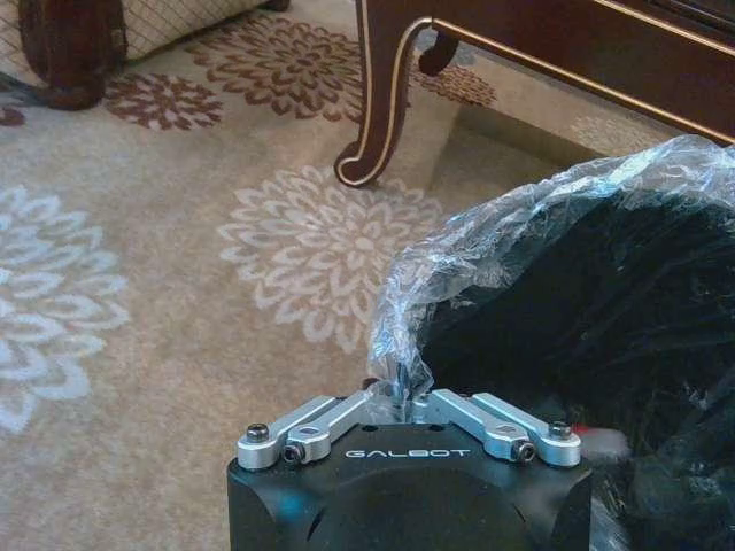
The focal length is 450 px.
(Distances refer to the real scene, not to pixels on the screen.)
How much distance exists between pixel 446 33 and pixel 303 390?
0.541 m

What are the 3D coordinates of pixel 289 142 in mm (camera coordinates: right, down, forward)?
(-165, -284, 921)

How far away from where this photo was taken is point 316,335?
0.618 m

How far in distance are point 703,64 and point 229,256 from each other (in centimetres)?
68.6

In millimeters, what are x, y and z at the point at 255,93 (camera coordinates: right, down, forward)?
(-260, -425, 1015)

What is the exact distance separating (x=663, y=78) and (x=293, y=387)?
0.631 meters

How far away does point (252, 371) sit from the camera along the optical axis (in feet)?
1.829

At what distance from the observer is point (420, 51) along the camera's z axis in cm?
140.4

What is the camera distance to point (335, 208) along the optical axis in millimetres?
815

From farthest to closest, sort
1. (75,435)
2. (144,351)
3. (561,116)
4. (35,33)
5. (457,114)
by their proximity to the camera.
1. (561,116)
2. (457,114)
3. (35,33)
4. (144,351)
5. (75,435)

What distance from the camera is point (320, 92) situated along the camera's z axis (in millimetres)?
1106

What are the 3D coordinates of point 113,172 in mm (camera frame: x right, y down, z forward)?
(-416, -178, 727)

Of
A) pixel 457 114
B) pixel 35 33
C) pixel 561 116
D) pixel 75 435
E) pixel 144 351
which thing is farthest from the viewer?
pixel 561 116

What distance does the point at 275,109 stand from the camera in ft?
3.255

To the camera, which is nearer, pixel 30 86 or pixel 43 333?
pixel 43 333

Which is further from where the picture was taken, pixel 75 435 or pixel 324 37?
pixel 324 37

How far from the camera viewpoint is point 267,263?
68.4 cm

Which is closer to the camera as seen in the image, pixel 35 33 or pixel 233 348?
pixel 233 348

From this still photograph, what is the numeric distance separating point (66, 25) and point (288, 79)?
500 mm

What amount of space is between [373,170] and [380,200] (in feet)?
0.194

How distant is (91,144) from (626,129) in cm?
156.4

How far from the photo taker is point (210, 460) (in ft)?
1.559

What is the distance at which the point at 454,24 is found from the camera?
63.8cm
